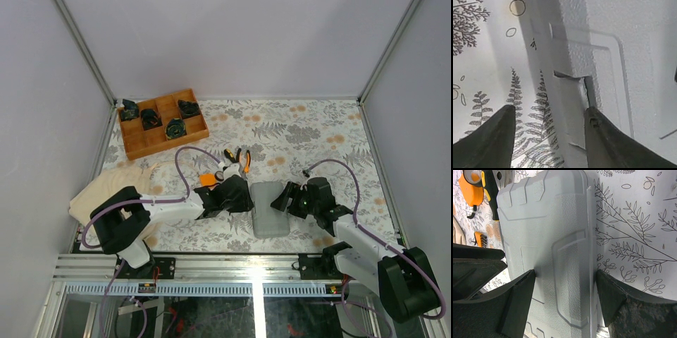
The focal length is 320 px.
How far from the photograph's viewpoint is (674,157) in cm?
19.1

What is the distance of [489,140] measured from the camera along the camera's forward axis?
10.0cm

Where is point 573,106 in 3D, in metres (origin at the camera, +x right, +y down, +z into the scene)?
(0.004, 0.011, 0.159)

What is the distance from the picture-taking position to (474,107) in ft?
0.562

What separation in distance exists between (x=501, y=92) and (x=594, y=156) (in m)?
0.080

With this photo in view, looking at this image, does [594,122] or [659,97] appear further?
[659,97]

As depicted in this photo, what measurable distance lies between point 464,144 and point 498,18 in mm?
86

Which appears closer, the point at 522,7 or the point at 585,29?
the point at 585,29

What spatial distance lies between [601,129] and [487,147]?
41 millimetres

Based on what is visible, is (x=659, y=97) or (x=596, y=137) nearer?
(x=596, y=137)

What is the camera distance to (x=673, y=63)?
0.170m

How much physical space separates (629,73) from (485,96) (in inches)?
3.08

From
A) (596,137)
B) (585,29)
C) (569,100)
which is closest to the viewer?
(596,137)

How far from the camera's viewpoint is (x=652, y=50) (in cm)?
16.0

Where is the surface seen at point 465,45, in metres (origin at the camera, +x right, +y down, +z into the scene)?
(-0.051, -0.020, 0.160)

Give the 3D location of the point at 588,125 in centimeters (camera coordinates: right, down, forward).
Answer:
(1.0, 1.7, 13.2)

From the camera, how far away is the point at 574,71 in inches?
5.71

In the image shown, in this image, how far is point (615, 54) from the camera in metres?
0.148

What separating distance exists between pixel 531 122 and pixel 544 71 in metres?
0.034

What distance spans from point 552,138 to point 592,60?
0.253ft

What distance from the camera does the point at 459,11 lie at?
154mm

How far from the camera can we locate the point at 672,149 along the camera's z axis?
18.8 centimetres

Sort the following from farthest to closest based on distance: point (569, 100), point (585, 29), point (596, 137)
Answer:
1. point (569, 100)
2. point (585, 29)
3. point (596, 137)
